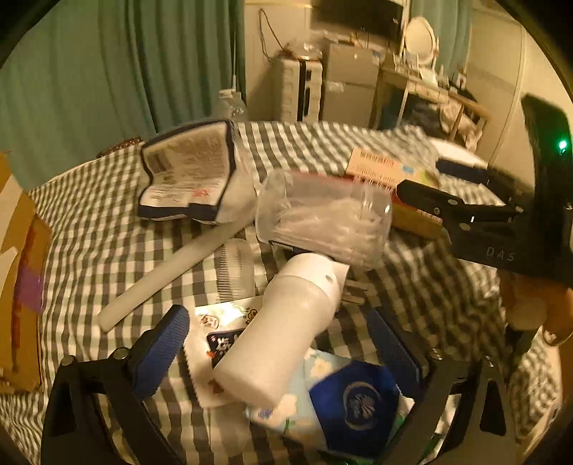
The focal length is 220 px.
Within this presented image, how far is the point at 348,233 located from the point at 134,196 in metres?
0.22

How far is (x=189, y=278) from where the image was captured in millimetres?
153

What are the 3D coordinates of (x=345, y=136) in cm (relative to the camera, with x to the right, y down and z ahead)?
(9.8, -15.8, 28.2)

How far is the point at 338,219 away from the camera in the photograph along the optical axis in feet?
0.46

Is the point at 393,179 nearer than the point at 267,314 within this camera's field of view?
No

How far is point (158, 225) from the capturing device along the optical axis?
0.18 metres

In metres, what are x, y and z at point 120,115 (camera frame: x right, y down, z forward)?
(-1.146, -0.944, 1.085)

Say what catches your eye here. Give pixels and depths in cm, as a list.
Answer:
- sticker sheet (222, 322): 12.7 cm
- blue flowered packet (351, 397): 7.9 cm
- checked cloth (90, 233): 17.7 cm

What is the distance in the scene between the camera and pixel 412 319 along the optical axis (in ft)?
0.44

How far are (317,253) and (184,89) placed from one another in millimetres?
1906

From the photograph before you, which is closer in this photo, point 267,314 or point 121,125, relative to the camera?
point 267,314

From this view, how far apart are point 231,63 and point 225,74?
103 mm

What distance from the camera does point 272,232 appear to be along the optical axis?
0.484ft

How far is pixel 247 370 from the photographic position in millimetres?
72

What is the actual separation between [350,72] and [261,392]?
1.61m

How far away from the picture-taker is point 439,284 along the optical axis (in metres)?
0.15

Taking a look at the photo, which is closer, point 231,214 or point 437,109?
point 231,214

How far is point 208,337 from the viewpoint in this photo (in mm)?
120
